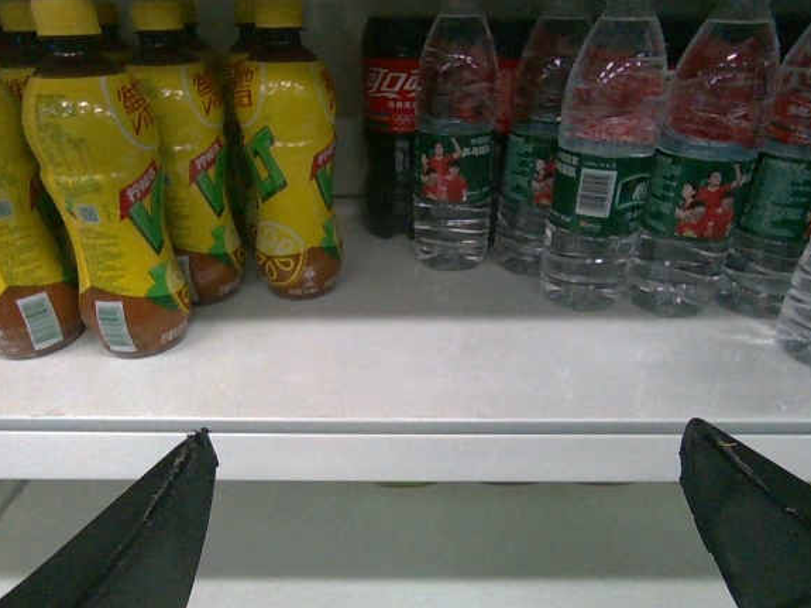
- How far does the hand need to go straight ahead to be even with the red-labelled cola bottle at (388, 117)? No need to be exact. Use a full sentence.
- In the gripper's forward direction, the gap from the tips to the red-labelled cola bottle at (388, 117) measures 42 cm.
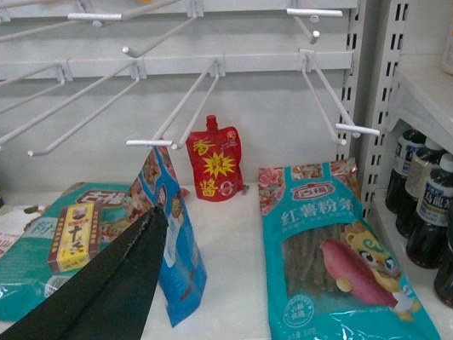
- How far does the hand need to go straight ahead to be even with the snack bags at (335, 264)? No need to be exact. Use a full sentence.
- In the gripper's forward direction, the gap from the tips to the snack bags at (335, 264) measures 24 cm.
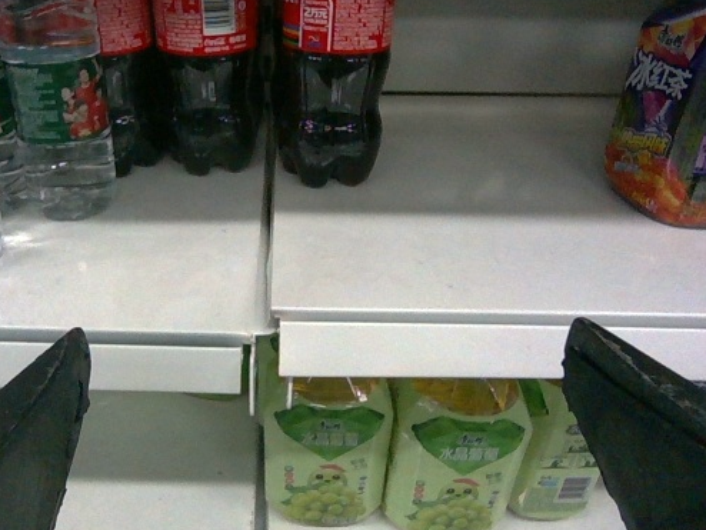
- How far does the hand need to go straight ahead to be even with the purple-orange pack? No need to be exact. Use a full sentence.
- In the gripper's forward direction, the gap from the tips to the purple-orange pack measures 28 cm.
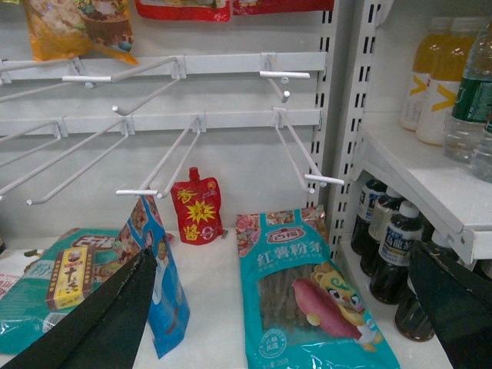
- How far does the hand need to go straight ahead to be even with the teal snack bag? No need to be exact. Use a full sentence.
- In the gripper's forward direction, the gap from the tips to the teal snack bag measures 25 cm.
